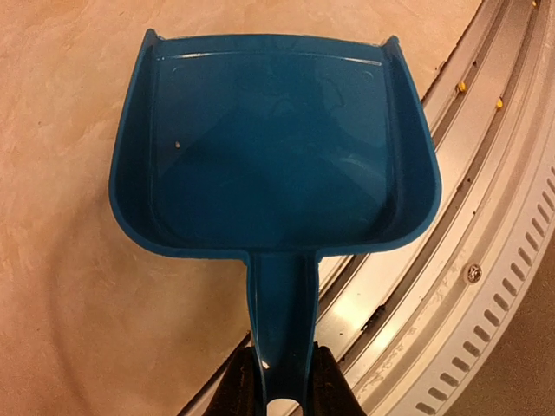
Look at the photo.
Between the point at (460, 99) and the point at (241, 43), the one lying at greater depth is the point at (460, 99).
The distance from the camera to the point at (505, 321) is 14.1 cm.
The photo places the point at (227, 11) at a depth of 13.6 cm.
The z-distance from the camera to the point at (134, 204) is 9.8 cm.
